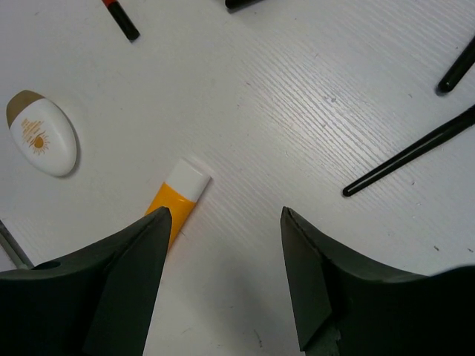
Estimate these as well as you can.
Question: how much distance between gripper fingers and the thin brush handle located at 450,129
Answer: 18.2 centimetres, roughly.

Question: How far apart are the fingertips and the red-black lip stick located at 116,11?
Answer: 25.8 centimetres away.

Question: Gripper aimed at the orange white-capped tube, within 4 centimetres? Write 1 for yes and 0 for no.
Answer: 0

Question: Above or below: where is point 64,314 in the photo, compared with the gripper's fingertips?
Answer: Point 64,314 appears below the gripper's fingertips in the photo.

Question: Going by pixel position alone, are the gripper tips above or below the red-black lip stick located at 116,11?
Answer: The gripper tips appear below the red-black lip stick located at 116,11 in the image.

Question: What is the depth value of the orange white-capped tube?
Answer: 25.3 centimetres from the camera.

